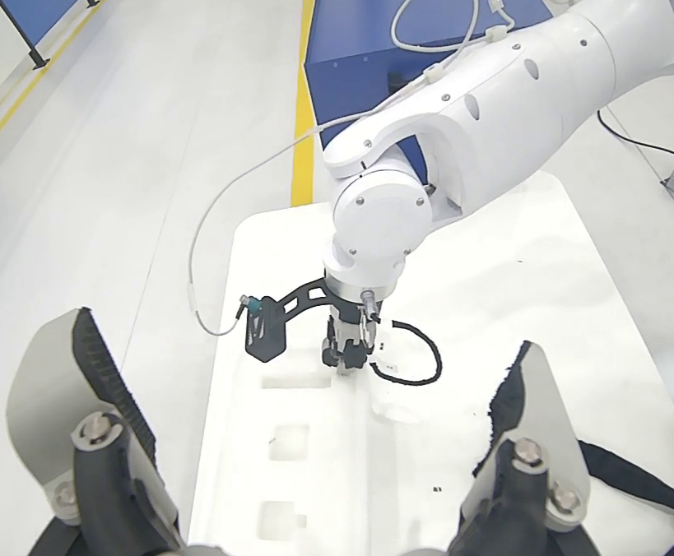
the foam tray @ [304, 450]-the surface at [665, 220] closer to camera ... foam tray @ [304, 450]
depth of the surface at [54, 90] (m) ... 3.1
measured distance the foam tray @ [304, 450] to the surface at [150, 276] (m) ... 1.4
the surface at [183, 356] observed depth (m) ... 1.3
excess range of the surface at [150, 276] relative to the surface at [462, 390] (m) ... 1.1
